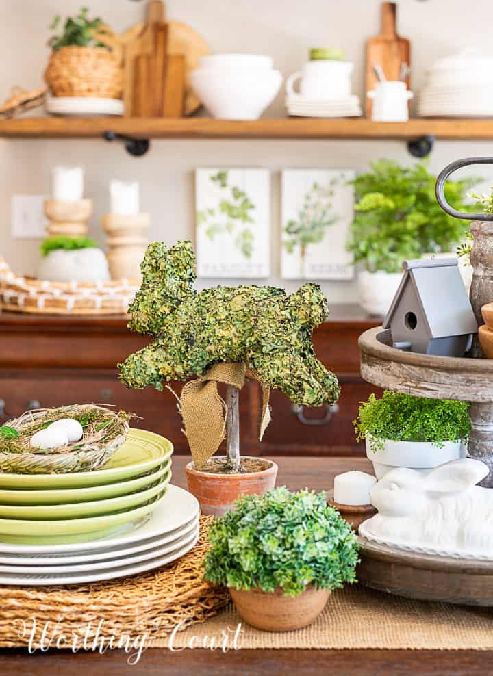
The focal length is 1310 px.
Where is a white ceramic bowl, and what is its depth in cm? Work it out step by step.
Location: (235, 93)
Edges: (195, 92), (276, 93)
Span in pixels = sqrt((276 - 195)**2 + (93 - 92)**2) = 81 px
Real span ~ 19.1 cm
Distance = focal length * real span / span in pixels = 1310 * 19.1 / 81 = 308.9 cm
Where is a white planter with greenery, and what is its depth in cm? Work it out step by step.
Location: (400, 225)
Edges: (360, 300), (426, 163)
Span in pixels = sqrt((426 - 360)**2 + (300 - 163)**2) = 152 px
Real span ~ 36.0 cm
Distance = focal length * real span / span in pixels = 1310 * 36.0 / 152 = 310.3 cm
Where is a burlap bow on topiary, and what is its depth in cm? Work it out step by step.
Location: (213, 408)
Edges: (192, 456), (241, 363)
Span in pixels = sqrt((241 - 192)**2 + (456 - 363)**2) = 105 px
Real span ~ 13.4 cm
Distance = focal length * real span / span in pixels = 1310 * 13.4 / 105 = 167.2 cm
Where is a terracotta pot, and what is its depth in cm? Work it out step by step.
Location: (279, 607)
Edges: (236, 608), (324, 606)
Span in pixels = sqrt((324 - 236)**2 + (608 - 606)**2) = 88 px
Real span ~ 10.0 cm
Distance = focal length * real span / span in pixels = 1310 * 10.0 / 88 = 148.9 cm
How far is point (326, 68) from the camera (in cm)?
306.1
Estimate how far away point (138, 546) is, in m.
1.539
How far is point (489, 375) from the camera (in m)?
1.512
